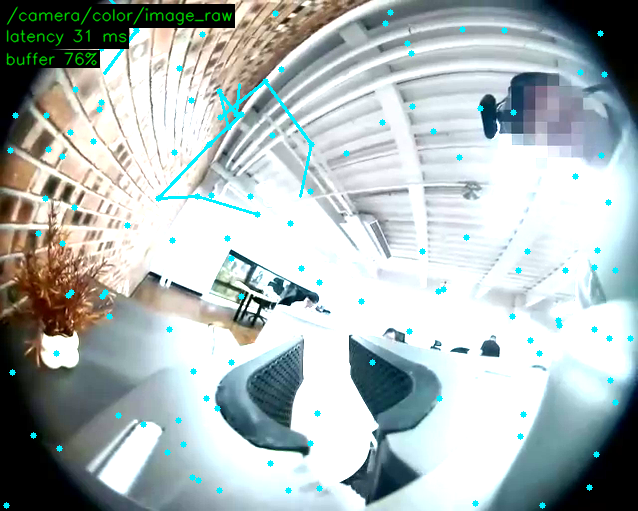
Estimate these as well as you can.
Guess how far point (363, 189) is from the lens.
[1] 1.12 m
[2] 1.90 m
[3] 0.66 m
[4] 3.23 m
[2]
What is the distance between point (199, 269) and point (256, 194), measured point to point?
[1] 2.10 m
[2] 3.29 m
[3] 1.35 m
[1]
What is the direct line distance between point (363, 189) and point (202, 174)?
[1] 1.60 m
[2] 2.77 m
[2]
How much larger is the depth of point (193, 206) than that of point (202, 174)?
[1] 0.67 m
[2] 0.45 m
[2]
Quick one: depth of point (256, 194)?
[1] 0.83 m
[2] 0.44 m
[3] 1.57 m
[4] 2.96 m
[4]
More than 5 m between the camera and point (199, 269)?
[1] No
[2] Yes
[1]
